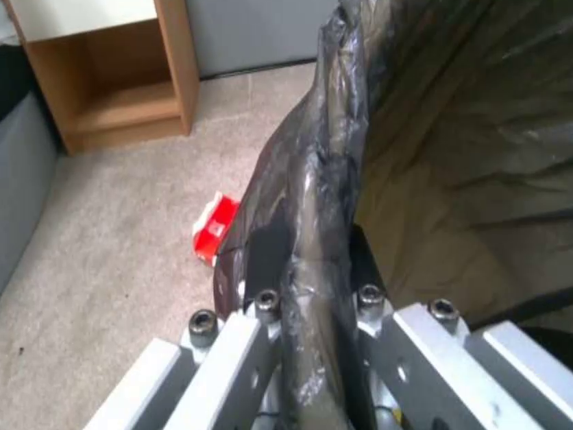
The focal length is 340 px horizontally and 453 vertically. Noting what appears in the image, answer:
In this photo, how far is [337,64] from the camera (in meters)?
0.128

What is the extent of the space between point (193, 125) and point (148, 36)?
0.329 m

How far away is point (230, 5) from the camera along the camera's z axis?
3.814 ft

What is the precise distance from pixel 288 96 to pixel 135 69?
57.4 cm

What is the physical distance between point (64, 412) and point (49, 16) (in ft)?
2.395

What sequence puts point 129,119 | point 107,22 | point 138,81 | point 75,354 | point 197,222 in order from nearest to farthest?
point 75,354, point 197,222, point 107,22, point 129,119, point 138,81

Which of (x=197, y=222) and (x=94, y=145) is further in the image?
(x=94, y=145)

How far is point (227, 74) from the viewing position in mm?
1285

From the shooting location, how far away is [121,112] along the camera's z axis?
104.1 cm

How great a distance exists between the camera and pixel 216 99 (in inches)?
45.97

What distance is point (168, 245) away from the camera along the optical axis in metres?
0.756

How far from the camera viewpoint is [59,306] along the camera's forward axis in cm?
67.0

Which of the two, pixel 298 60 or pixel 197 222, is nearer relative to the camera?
pixel 197 222

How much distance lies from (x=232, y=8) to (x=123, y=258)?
0.776 meters

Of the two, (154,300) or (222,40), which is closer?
(154,300)

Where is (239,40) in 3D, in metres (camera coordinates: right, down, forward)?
(-0.174, -0.486, 1.226)

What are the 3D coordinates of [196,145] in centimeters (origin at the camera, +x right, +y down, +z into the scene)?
(-27.1, -15.7, 99.7)

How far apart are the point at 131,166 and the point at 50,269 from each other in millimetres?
308

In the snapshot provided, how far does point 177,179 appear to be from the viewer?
2.959 ft

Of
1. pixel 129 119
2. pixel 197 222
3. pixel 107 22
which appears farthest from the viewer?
pixel 129 119

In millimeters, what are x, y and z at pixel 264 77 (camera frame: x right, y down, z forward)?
(-82, -388, 1249)

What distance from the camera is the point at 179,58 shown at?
3.270 feet

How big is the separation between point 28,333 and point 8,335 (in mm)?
41
